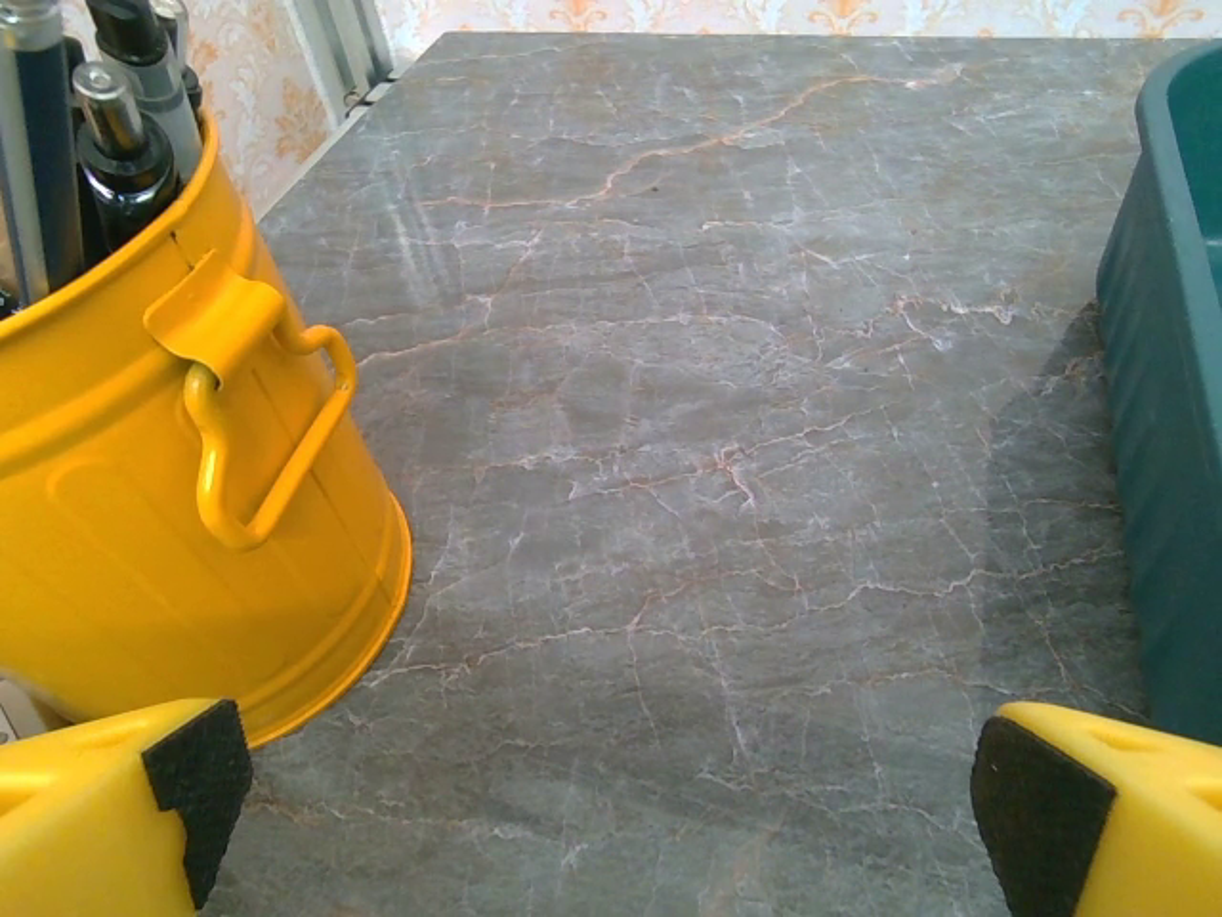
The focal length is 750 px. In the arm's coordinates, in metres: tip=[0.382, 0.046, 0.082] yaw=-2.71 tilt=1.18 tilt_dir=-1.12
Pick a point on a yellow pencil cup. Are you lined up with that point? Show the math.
Yellow pencil cup: pixel (155, 497)
Spot straight below the gripper: (637, 877)
Offset right in the image ≈ -0.070 m
Offset up in the image ≈ 0.037 m
Image right, in the arm's axes = (cos(yaw), sin(yaw)) = (cos(-2.71), sin(-2.71)) = (-0.908, -0.418)
Image up, in the arm's axes = (-sin(yaw), cos(yaw)) = (0.418, -0.908)
Move = offset right * image right + offset up * image up = -0.070 * (-0.908, -0.418) + 0.037 * (0.418, -0.908) = (0.079, -0.004) m
New position = tip + move = (0.382, 0.046) + (0.079, -0.004) = (0.461, 0.042) m
Length of the move = sqrt(0.079^2 + (-0.004)^2) = 0.079 m
Lined up (within 0.02 m)? 0.079 >= 0.02, so no
